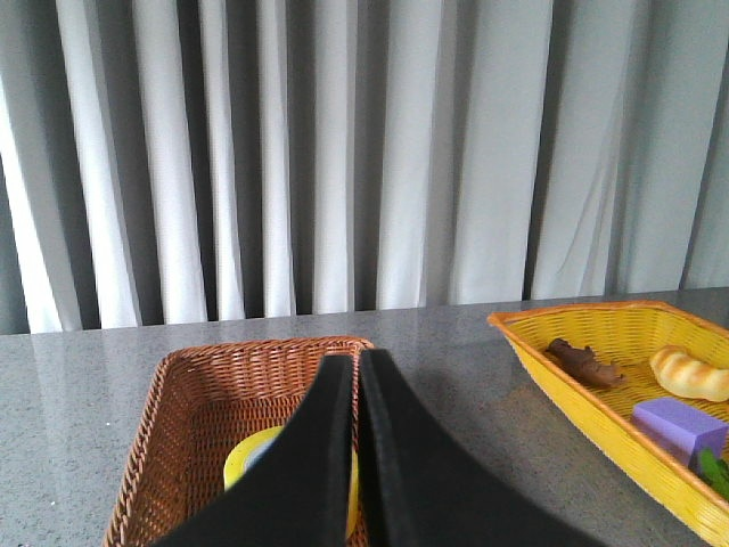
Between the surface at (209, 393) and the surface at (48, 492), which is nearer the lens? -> The surface at (48, 492)
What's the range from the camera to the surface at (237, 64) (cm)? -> 74.5 cm
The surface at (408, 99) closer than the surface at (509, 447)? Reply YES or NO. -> NO
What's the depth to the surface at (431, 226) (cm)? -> 85.8 cm
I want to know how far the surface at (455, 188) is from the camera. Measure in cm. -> 86.5 cm
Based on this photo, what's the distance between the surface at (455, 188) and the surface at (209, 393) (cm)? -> 46.9 cm
